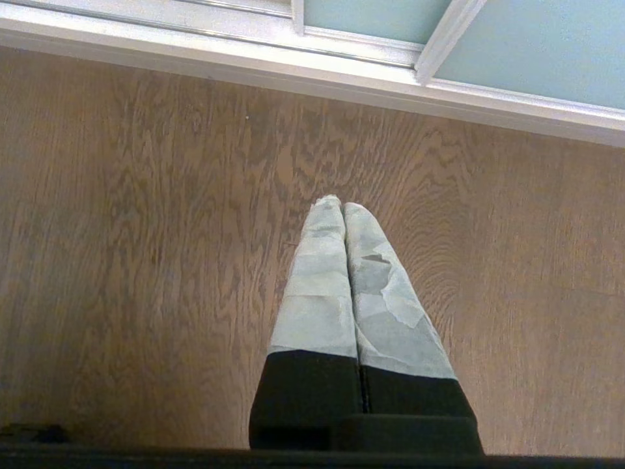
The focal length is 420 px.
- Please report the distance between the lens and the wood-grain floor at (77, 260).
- about 595 millimeters
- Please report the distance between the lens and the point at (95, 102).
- about 608 millimeters
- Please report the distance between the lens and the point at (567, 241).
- about 632 millimeters
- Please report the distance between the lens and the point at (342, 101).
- about 621 millimeters
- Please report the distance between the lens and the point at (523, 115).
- about 590 millimeters
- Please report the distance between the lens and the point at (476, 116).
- about 612 millimeters
